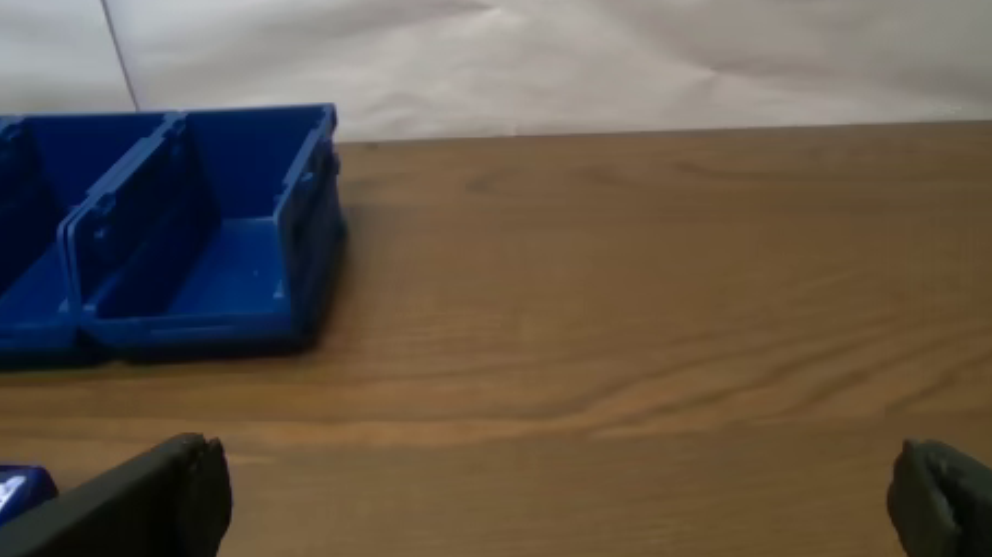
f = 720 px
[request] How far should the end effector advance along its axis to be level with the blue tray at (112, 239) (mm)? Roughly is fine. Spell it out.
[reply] two hundred twenty-eight millimetres
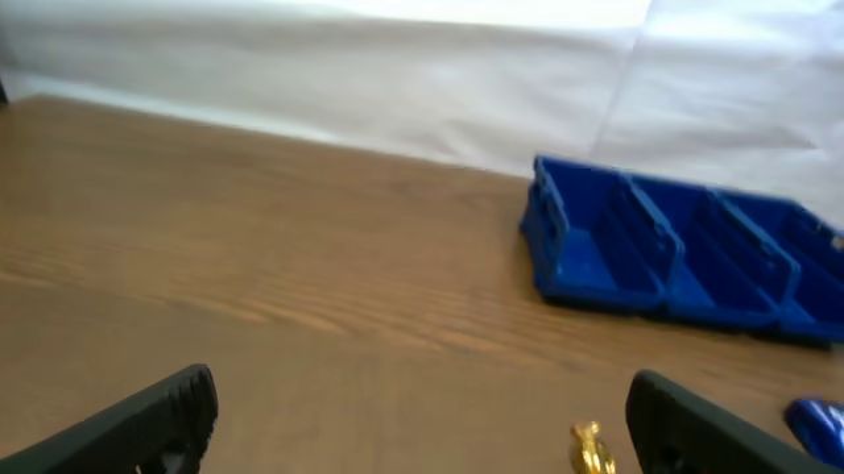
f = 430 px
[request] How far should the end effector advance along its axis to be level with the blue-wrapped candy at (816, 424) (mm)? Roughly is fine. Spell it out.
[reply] one hundred forty-nine millimetres
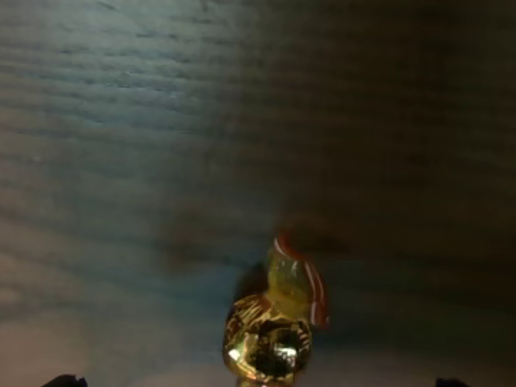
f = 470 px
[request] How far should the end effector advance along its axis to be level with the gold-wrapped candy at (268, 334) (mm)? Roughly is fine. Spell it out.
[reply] fifteen millimetres
